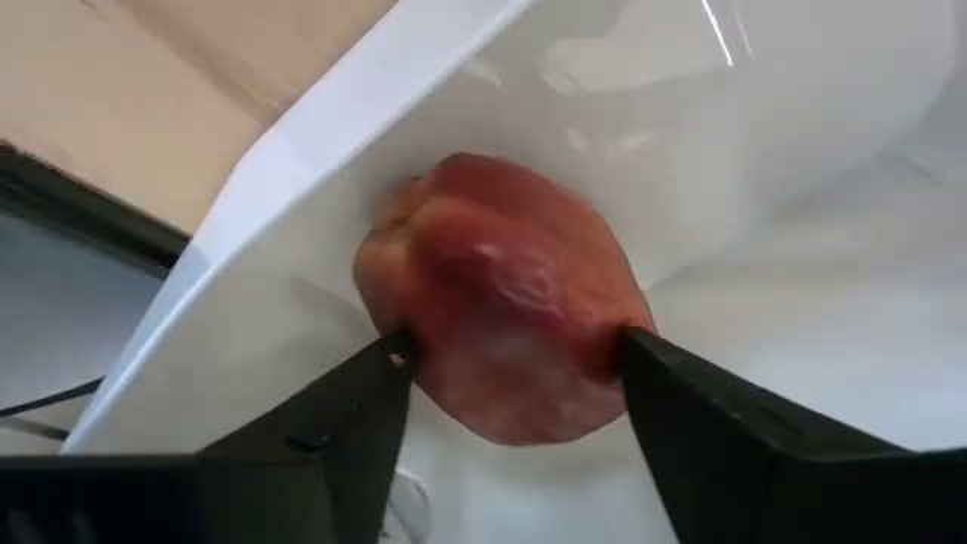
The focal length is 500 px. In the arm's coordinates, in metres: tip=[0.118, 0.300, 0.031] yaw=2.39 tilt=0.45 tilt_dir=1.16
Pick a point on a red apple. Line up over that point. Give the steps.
Red apple: at (506, 333)
Spot straight below the gripper: (530, 356)
Offset right in the image ≈ -0.006 m
Offset up in the image ≈ 0.011 m
Image right, in the arm's axes = (cos(yaw), sin(yaw)) = (cos(2.39), sin(2.39)) = (-0.731, 0.683)
Image up, in the arm's axes = (-sin(yaw), cos(yaw)) = (-0.683, -0.731)
Move = offset right · image right + offset up · image up = -0.006 · (-0.731, 0.683) + 0.011 · (-0.683, -0.731) = (-0.003, -0.012) m
Goal = tip + move = (0.118, 0.300) + (-0.003, -0.012) = (0.115, 0.288) m
Length of the move = √((-0.003)² + (-0.012)²) = 0.012 m
Lined up before moving (within 0.02 m)? 0.012 < 0.02, so yes
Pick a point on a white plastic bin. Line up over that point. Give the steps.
White plastic bin: at (786, 304)
Spot straight below the gripper: (530, 356)
Offset right in the image ≈ 0.082 m
Offset up in the image ≈ -0.018 m (as if seen from straight overhead; perspective puts the point's pixel above the landing spot)
Image right, in the arm's axes = (cos(yaw), sin(yaw)) = (cos(2.39), sin(2.39)) = (-0.731, 0.683)
Image up, in the arm's axes = (-sin(yaw), cos(yaw)) = (-0.683, -0.731)
Move = offset right · image right + offset up · image up = 0.082 · (-0.731, 0.683) + (-0.018) · (-0.683, -0.731) = (-0.048, 0.069) m
Goal = tip + move = (0.118, 0.300) + (-0.048, 0.069) = (0.070, 0.369) m
Length of the move = √((-0.048)² + 0.069²) = 0.084 m
Lined up before moving (within 0.02 m)? 0.084 ≥ 0.02, so no
